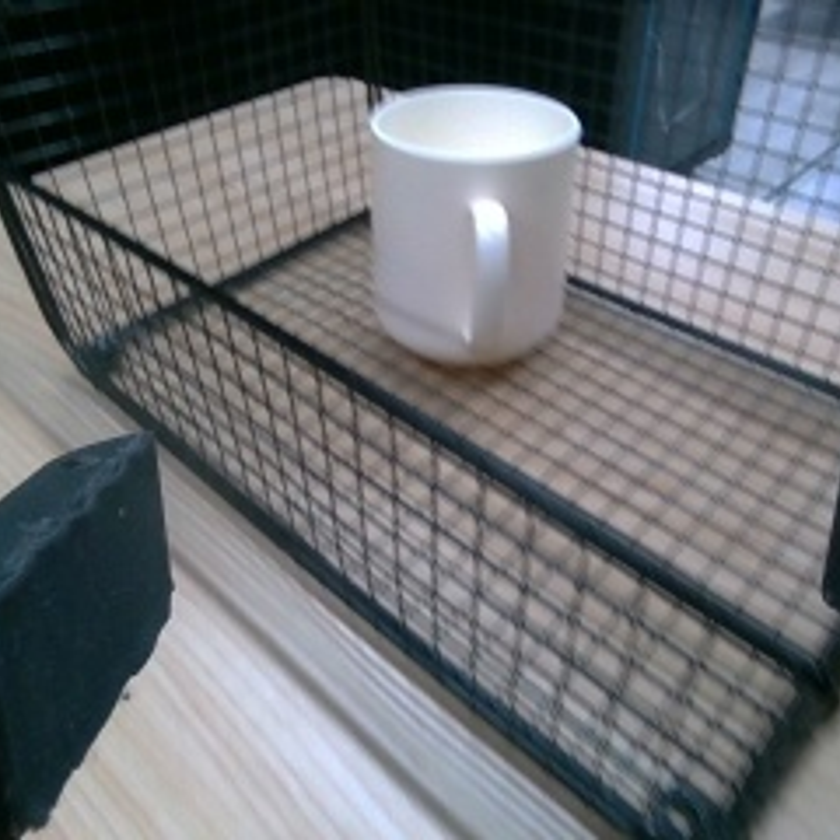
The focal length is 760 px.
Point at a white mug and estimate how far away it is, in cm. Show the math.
Position in the image: (463, 292)
Edges: (372, 224), (568, 224)
Apparent size = 568 - 372 = 196 px
Real size ≈ 7.6 cm
Distance from the camera = focal length * real size / apparent size = 760 * 7.6 / 196 = 29.5 cm
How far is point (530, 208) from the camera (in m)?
0.275
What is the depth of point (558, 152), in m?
0.271
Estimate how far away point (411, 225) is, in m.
0.284
